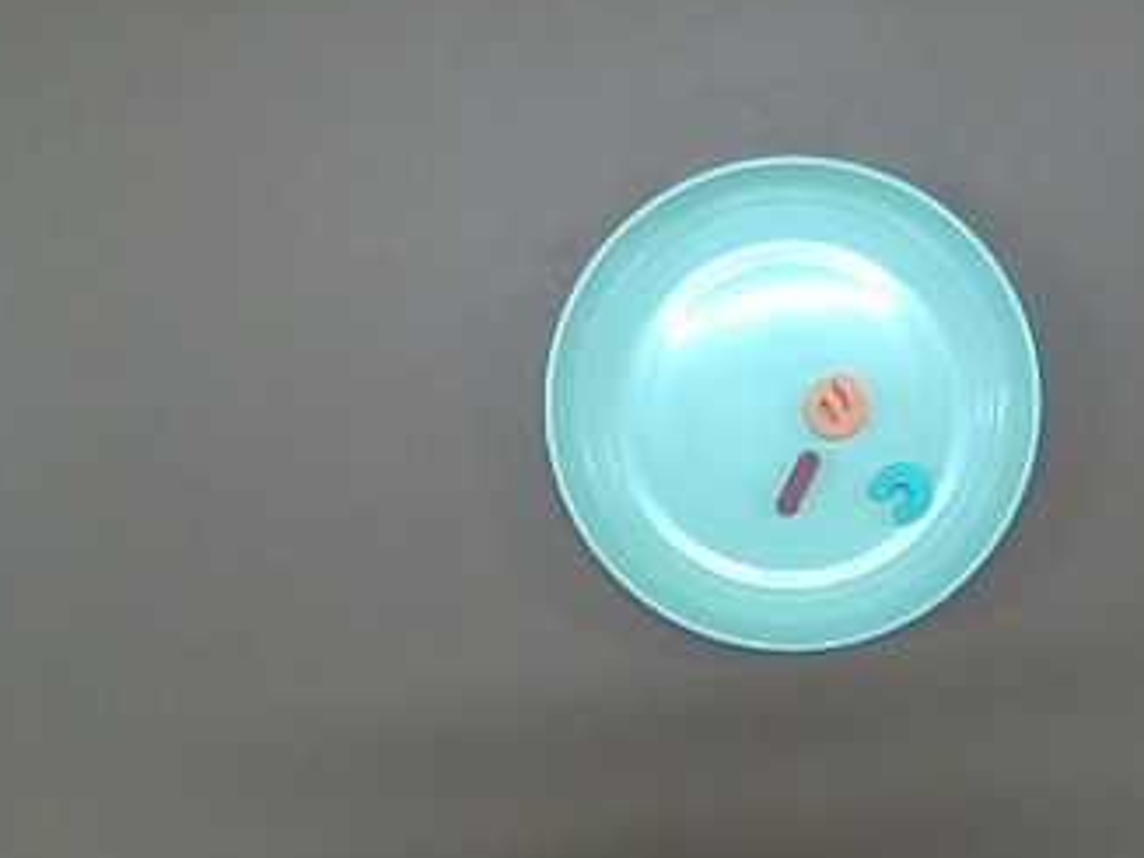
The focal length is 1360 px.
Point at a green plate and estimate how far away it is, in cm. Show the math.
Location: (774, 278)
Opposite edges: (547, 404), (1040, 404)
Size in pixels = 1040 - 547 = 493 px
Physical size ≈ 19.7 cm
Distance = focal length × physical size / size in pixels = 1360 × 19.7 / 493 = 54.3 cm
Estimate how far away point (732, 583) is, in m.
0.560
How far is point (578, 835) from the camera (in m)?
0.578
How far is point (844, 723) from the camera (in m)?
0.573
